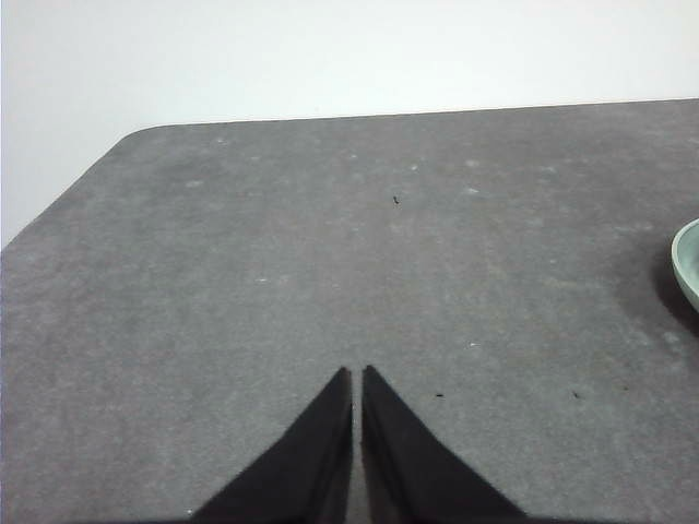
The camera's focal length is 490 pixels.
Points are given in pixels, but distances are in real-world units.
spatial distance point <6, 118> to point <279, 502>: 78.5 centimeters
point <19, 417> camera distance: 26.8 centimeters
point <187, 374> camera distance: 29.0 centimeters
